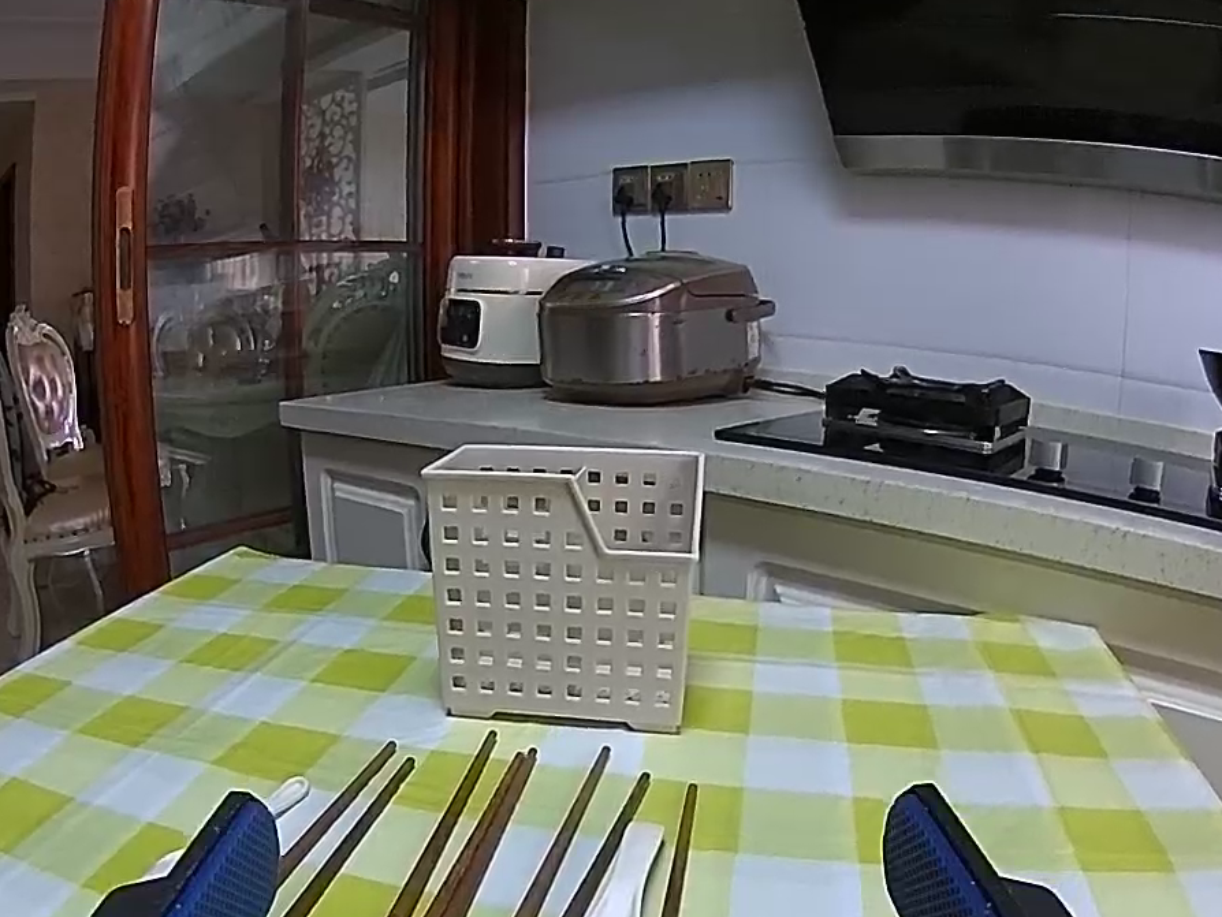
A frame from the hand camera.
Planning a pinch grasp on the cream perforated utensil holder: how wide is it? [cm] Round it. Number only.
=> 15
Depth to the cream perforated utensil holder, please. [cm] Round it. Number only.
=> 46
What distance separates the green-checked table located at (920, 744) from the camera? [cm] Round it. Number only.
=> 46
